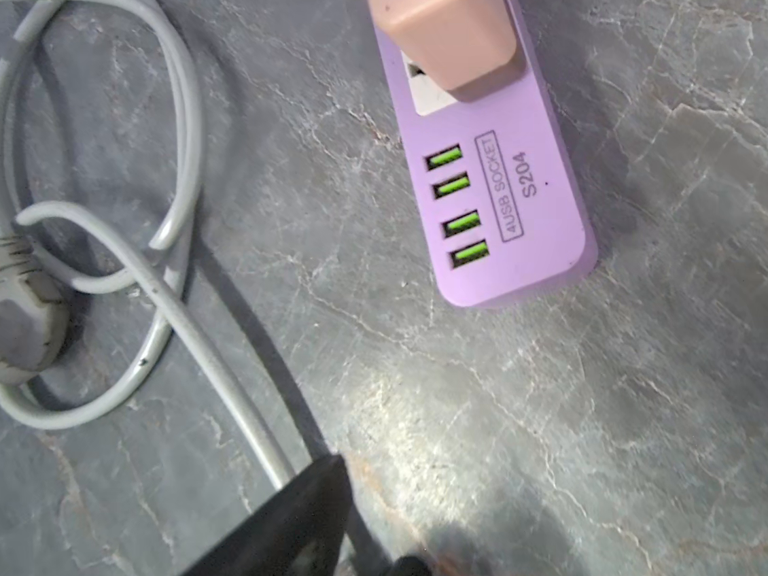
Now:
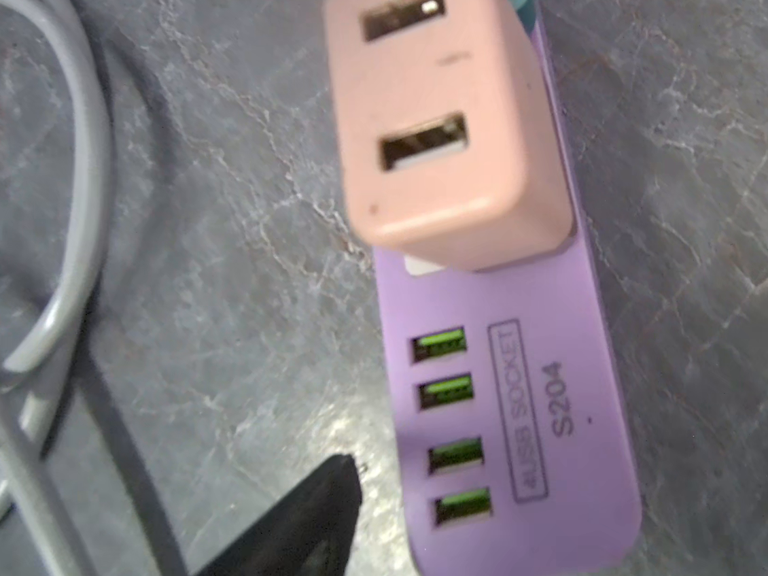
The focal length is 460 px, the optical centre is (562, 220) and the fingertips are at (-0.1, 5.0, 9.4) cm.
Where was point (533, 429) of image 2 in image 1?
[510, 196]
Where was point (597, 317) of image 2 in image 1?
[546, 119]
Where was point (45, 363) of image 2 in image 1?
[174, 245]
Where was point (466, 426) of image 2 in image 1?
[467, 204]
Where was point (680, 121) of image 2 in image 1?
[609, 4]
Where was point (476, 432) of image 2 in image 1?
[474, 207]
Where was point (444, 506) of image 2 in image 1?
[458, 259]
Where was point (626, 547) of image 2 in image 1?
[579, 255]
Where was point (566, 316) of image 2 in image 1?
[525, 121]
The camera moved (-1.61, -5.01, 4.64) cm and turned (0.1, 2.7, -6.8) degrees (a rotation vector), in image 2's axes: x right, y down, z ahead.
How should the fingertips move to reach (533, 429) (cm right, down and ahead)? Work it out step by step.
In image 1: (510, 196)
Lens distortion: small
Without the rotation = (510, 196) rotated by (-0.1, -2.7, 6.8) degrees = (491, 189)
Shift in y = 189 - 429 = -240 px
Pixels from centre = 189 - 220 = -31 px
Depth = (focal length · move down - pixels from centre · move ahead) / shift = (460 · (-5.01) - (-31) · 4.64) / (-240) = (-2304.6 - (-143.84)) / (-240) = -2160.76 / (-240) = 9.0 cm
Right of the camera ≈ -0.6 cm
Down from the camera ≈ 3.8 cm
Offset = (right, down, depth) - fingertips = (-0.6, 3.8, 9.0) - (-0.1, 5.0, 9.4) = (-0.5, -1.2, -0.4) cm
Is that point where the fingertips would close? maybe
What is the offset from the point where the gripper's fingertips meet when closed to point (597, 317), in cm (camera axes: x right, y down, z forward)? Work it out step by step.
In image 1: (546, 119)
Lens distortion: small, but non-square pixels can throw off triangulation
Estimated depth ≈ 9.9 cm
Right of the camera ≈ 0.7 cm
Down from the camera ≈ 1.9 cm
Offset = (right, down, depth) - fingertips = (0.7, 1.9, 9.9) - (-0.1, 5.0, 9.4) = (0.8, -3.1, 0.5) cm
Is that point where the fingertips would close? no
